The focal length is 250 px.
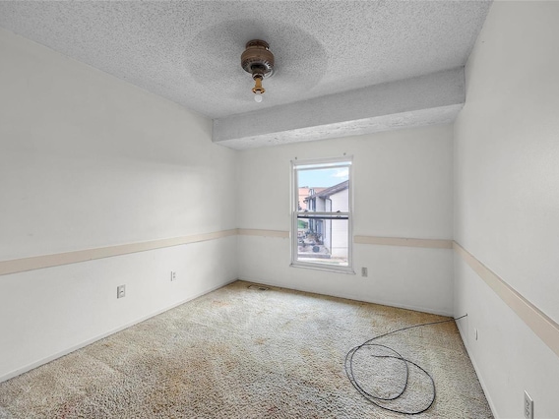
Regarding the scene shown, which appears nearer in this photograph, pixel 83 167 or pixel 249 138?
pixel 83 167

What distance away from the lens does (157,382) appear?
186 cm

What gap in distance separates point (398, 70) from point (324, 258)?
2509 millimetres

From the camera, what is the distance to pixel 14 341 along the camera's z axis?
1.92 m

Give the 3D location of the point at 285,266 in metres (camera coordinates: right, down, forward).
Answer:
(0.10, 0.88, 3.95)

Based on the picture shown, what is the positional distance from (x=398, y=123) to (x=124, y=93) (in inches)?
118

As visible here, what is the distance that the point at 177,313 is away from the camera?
119 inches

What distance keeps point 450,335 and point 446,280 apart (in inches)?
26.6

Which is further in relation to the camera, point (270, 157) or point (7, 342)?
point (270, 157)

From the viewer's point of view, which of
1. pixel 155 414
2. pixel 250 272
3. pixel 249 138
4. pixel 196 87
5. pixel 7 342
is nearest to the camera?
pixel 155 414

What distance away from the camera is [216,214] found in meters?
3.88

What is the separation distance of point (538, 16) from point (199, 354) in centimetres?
294

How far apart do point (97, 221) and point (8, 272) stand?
2.31 ft

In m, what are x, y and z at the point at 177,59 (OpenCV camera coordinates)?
(-0.89, -1.31, 2.22)

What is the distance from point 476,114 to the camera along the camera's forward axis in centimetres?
190

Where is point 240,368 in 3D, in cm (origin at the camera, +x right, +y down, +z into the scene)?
(-31, 126, 200)

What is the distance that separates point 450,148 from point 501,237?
185 centimetres

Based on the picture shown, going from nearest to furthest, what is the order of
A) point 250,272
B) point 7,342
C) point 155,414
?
point 155,414, point 7,342, point 250,272

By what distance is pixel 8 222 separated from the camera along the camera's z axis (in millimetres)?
1899

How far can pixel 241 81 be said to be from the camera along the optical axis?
2577 mm

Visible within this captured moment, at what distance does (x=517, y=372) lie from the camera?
1219 mm

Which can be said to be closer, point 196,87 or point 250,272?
point 196,87

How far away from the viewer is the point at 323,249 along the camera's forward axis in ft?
12.5
